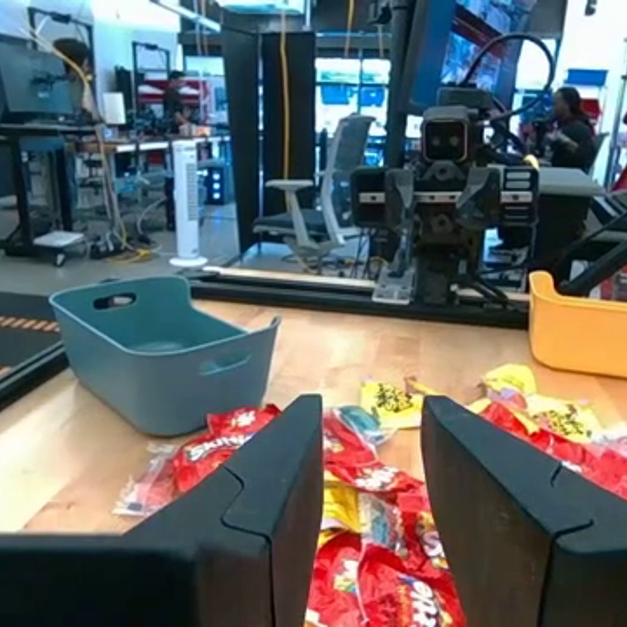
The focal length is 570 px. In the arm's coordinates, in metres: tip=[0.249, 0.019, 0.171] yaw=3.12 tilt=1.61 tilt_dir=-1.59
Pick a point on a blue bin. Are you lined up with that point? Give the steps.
Blue bin: at (175, 366)
Spot straight below the gripper: below the image
Offset right in the image ~ -0.124 m
Offset up in the image ~ 0.285 m
Image right, in the arm's axes = (cos(yaw), sin(yaw)) = (cos(3.12), sin(3.12)) = (-1.000, 0.022)
Image up, in the arm's axes = (-sin(yaw), cos(yaw)) = (-0.022, -1.000)
Move = offset right * image right + offset up * image up = -0.124 * (-1.000, 0.022) + 0.285 * (-0.022, -1.000) = (0.118, -0.288) m
Target = tip + move = (0.249, 0.019) + (0.118, -0.288) = (0.367, -0.269) m
Length of the move = sqrt(0.118**2 + (-0.288)**2) = 0.311 m
Lined up (within 0.02 m)? 0.311 >= 0.02, so no
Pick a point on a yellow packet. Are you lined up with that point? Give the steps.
Yellow packet: at (565, 417)
Spot straight below the gripper: below the image
Offset right in the image ~ 0.192 m
Offset up in the image ~ 0.336 m
Image right, in the arm's axes = (cos(yaw), sin(yaw)) = (cos(3.12), sin(3.12)) = (-1.000, 0.022)
Image up, in the arm's axes = (-sin(yaw), cos(yaw)) = (-0.022, -1.000)
Move = offset right * image right + offset up * image up = 0.192 * (-1.000, 0.022) + 0.336 * (-0.022, -1.000) = (-0.199, -0.332) m
Target = tip + move = (0.249, 0.019) + (-0.199, -0.332) = (0.050, -0.313) m
Length of the move = sqrt((-0.199)**2 + (-0.332)**2) = 0.387 m
Lined up (within 0.02 m)? 0.387 >= 0.02, so no
